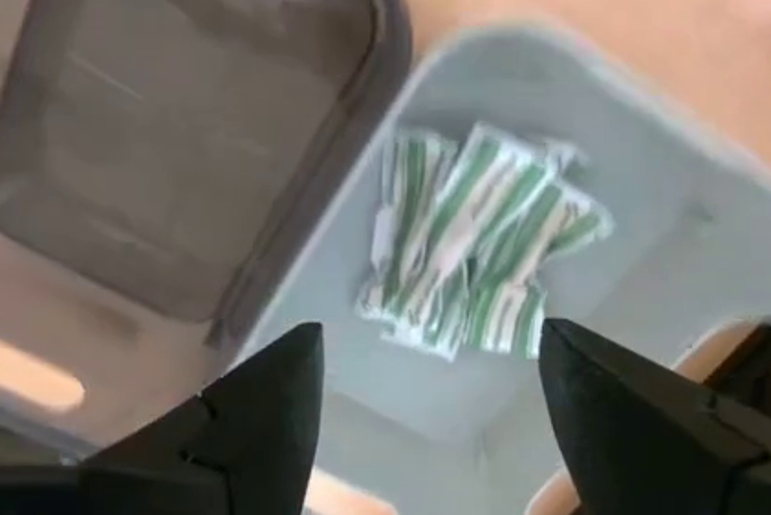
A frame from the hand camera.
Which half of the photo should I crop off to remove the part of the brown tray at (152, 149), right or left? Left.
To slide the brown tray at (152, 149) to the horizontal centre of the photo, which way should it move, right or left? Right.
